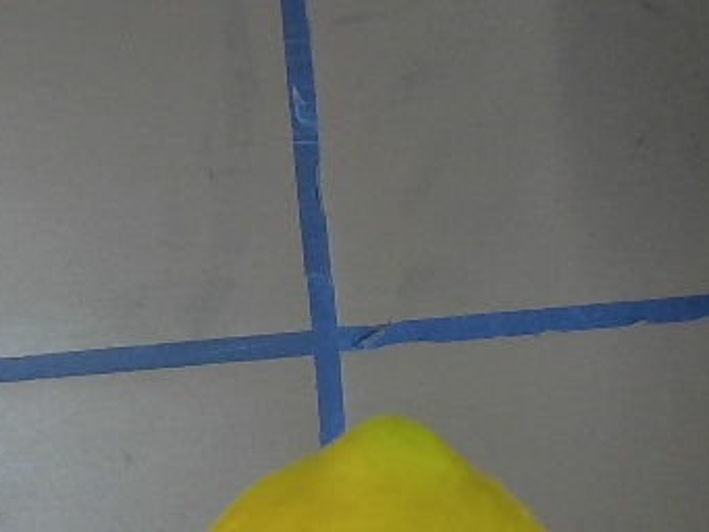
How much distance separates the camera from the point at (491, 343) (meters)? 0.377 m.
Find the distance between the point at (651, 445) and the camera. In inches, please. 15.3 in.
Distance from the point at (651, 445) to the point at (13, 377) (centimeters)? 25.1 cm.
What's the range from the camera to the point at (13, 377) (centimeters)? 36.4 cm.
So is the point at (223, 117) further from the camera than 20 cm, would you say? Yep.
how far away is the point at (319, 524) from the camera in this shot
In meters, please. 0.142 m.
